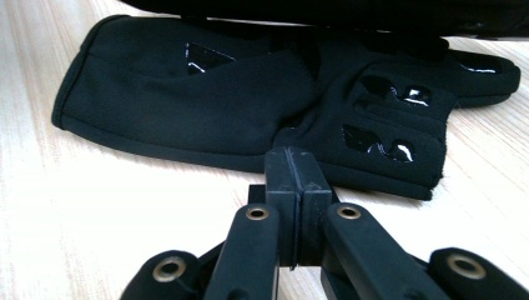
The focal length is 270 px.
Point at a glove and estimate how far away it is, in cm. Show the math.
Position in the image: (197, 91)
Edge pixels: (73, 62), (444, 121)
Span in the image = √((444 - 73)² + (121 - 62)²) = 376 px
Actual span ≈ 17.5 cm
Depth = focal length · actual span / span in the image = 270 · 17.5 / 376 = 12.6 cm
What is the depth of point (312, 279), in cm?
10.3
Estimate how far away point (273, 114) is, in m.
0.115
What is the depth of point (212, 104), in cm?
11.9
